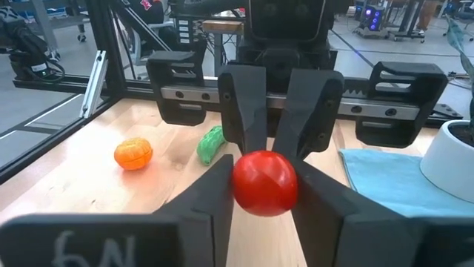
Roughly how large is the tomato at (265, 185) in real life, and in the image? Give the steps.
Actual size: about 2.4 cm
Edge pixels: (265, 150), (265, 216)
Apparent size = 216 - 150 = 66 px
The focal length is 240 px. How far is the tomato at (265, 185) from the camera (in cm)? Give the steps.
Depth = focal length * actual size / apparent size = 240 * 2.4 / 66 = 8.7 cm
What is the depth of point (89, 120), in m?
0.482
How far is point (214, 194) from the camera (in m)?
0.071
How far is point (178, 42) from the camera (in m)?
1.807
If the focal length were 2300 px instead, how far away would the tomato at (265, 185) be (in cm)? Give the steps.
Depth = focal length * actual size / apparent size = 2300 * 2.4 / 66 = 83.6 cm
